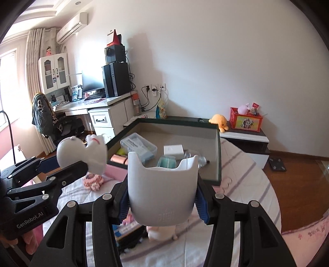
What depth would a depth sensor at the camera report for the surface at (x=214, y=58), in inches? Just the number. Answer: 39.9
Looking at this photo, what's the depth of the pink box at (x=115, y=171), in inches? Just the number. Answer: 10.2
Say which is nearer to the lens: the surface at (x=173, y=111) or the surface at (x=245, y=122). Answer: surface at (x=245, y=122)
